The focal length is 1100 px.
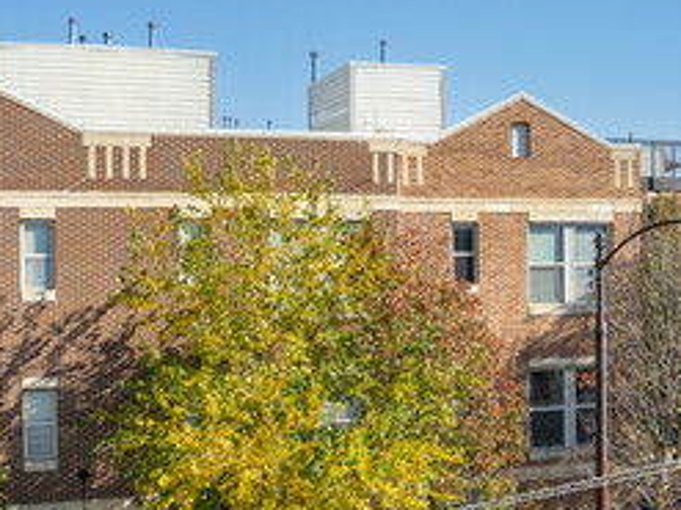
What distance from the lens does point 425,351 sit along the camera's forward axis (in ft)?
61.6

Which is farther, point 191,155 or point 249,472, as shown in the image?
point 191,155

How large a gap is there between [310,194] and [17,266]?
6.06 meters

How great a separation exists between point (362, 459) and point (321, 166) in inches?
285

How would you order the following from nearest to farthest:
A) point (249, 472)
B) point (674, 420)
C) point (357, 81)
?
point (249, 472) → point (674, 420) → point (357, 81)

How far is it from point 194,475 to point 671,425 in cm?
952

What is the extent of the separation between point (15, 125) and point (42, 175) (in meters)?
1.03

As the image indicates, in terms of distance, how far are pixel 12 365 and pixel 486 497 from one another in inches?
356

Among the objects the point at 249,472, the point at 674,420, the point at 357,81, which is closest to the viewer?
the point at 249,472

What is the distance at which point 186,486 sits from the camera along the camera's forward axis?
58.2 ft

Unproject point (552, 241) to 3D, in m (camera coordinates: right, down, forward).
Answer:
(4.67, -0.30, 23.78)

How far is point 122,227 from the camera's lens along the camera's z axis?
21683 millimetres

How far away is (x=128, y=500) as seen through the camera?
21.1 meters

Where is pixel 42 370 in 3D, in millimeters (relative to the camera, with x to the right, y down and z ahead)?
(-5458, 2166, 21082)

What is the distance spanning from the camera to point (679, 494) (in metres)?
19.8

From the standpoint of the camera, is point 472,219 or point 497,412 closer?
point 497,412

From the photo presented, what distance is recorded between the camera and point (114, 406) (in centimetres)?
2104

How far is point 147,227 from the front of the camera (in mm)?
21690

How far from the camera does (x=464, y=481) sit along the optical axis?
19082mm

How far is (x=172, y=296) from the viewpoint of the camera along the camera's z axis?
1974cm

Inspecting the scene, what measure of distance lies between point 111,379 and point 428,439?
21.1 ft

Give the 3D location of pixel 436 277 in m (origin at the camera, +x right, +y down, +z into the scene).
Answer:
(1.77, 0.41, 19.95)
